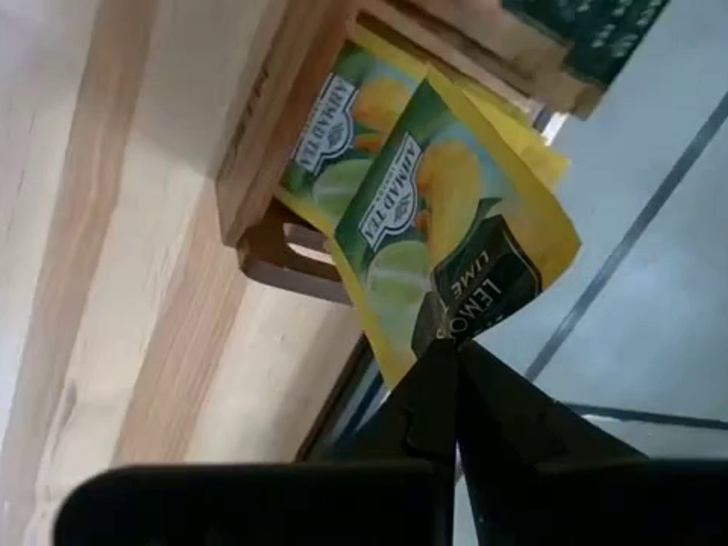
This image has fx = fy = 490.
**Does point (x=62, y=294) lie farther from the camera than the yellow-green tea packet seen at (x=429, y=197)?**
yes

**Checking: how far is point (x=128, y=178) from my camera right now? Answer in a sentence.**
That's 18.4 cm.

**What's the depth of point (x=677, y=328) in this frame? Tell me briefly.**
Approximately 181.9 cm.

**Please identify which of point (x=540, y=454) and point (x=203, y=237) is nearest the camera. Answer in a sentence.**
It's point (x=540, y=454).

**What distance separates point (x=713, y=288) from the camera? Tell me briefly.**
Close to 174.5 cm.

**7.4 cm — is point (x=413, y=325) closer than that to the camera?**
no

